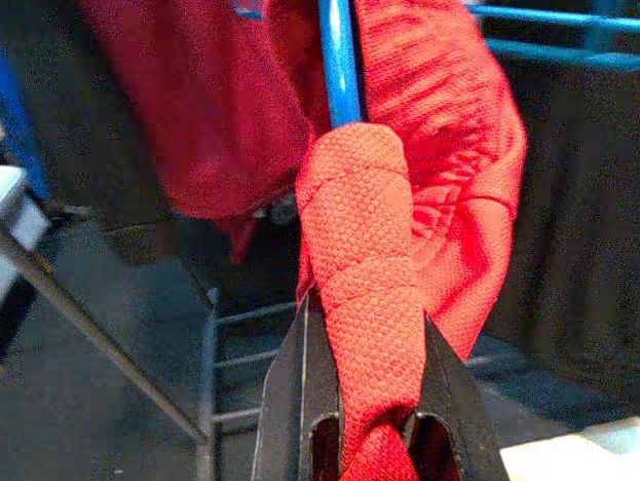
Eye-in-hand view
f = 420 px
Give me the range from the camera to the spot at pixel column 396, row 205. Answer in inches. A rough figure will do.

3 inches

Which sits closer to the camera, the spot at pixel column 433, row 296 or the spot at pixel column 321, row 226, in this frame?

the spot at pixel column 321, row 226

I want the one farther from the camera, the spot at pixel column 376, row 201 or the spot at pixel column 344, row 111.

the spot at pixel column 344, row 111

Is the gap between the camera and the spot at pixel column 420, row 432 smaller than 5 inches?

yes

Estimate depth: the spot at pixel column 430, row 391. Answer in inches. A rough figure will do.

3 inches

